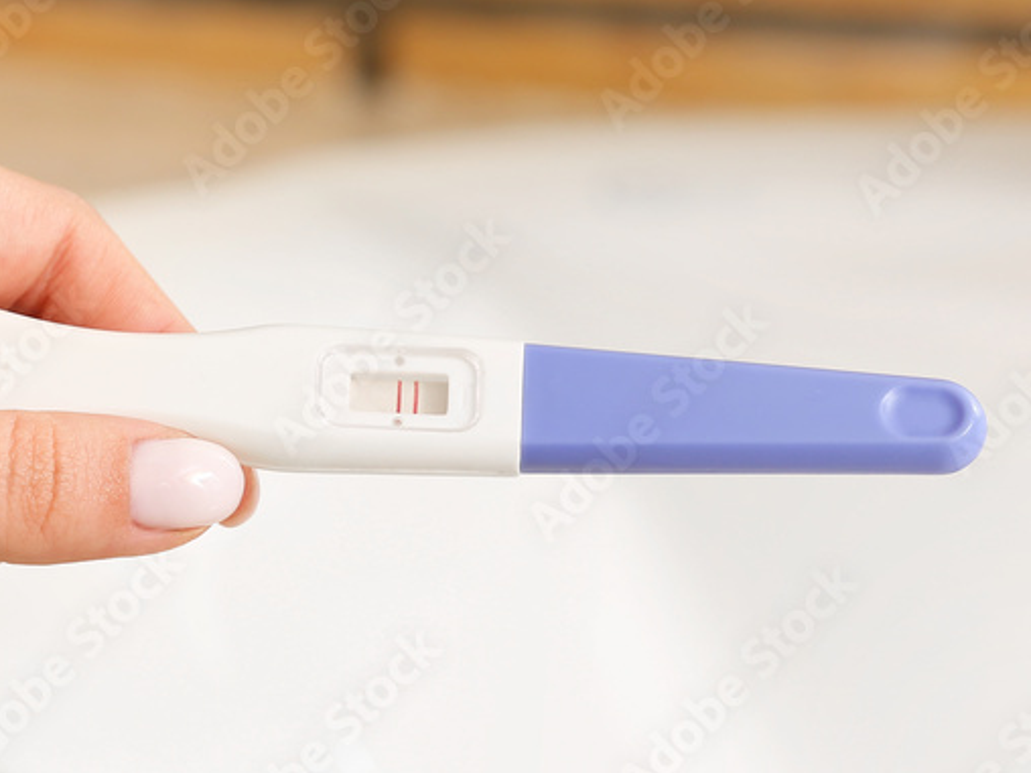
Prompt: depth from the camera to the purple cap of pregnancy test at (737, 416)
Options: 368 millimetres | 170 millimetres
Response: 368 millimetres

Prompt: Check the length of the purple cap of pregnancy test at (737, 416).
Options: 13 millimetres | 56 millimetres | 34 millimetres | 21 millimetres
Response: 56 millimetres

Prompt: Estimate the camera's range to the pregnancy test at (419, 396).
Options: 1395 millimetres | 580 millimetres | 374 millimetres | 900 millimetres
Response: 374 millimetres

